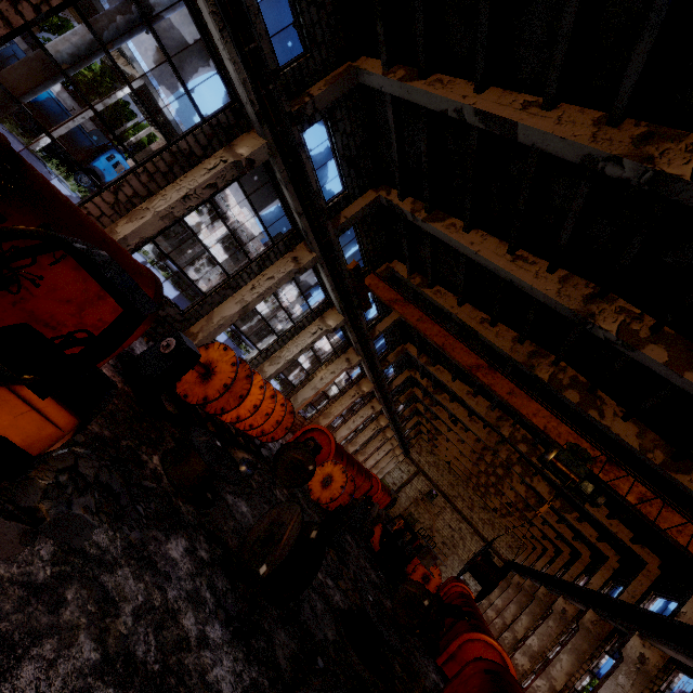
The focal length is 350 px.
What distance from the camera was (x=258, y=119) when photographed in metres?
8.86

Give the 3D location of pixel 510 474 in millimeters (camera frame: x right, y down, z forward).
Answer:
(13271, 10380, 28031)

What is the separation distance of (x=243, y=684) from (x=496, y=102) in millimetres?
11583

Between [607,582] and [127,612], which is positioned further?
[607,582]

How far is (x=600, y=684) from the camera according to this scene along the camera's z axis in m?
12.5

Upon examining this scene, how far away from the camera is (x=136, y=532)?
192 inches

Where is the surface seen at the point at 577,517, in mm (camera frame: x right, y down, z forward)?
(14751, 10882, 22109)

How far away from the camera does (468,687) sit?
944cm

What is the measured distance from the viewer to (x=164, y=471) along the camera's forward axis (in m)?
6.69

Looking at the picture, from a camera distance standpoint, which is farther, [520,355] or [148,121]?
[148,121]

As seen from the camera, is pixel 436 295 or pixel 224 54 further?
pixel 436 295

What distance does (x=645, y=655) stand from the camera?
40.8 feet

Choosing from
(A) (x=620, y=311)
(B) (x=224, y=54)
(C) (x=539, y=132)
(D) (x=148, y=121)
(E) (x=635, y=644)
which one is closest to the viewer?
(C) (x=539, y=132)

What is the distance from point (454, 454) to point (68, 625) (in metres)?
38.8

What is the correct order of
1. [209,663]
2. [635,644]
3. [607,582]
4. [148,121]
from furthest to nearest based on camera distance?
[148,121], [607,582], [635,644], [209,663]

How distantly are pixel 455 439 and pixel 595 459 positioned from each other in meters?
24.5

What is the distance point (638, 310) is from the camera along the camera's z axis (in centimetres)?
934

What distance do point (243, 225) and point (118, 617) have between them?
33.8 m

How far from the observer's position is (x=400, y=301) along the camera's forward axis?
1538 cm

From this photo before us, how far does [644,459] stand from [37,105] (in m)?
36.1

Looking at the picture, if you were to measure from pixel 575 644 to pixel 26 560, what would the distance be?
73.2 ft

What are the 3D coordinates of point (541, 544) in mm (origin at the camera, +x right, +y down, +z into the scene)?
(20148, 20371, 35719)

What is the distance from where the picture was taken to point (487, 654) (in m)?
13.0
